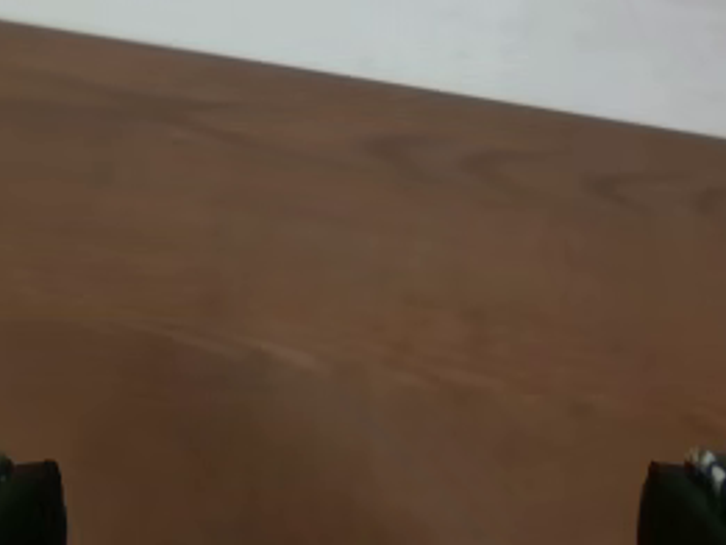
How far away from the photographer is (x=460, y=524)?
0.564m

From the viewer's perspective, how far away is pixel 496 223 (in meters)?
0.750

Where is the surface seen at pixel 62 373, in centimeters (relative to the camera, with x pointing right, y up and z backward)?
(-19.9, -6.6, -60.6)

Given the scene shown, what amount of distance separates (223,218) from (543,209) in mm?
270

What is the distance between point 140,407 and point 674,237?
17.89 inches

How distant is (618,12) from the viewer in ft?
2.585

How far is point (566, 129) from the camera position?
2.796 ft

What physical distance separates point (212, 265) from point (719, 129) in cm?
50.4

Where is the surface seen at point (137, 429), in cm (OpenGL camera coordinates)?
(-14.3, -9.9, -58.5)

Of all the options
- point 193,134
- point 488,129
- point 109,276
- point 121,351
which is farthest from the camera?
point 488,129

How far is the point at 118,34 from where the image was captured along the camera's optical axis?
2.840 feet

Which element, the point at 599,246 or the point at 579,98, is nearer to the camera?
the point at 599,246

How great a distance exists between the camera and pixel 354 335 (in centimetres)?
65.5

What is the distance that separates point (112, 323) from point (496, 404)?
10.68 inches

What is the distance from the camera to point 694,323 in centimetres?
69.7

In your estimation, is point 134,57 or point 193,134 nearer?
point 193,134

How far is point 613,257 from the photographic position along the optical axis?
73.8 centimetres

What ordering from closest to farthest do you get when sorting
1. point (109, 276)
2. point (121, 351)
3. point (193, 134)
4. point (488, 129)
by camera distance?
point (121, 351), point (109, 276), point (193, 134), point (488, 129)

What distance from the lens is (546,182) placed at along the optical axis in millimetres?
794

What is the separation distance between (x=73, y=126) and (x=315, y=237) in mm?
246

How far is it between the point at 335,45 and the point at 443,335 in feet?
1.075

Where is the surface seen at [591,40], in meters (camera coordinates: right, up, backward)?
(0.208, 0.213, -0.811)
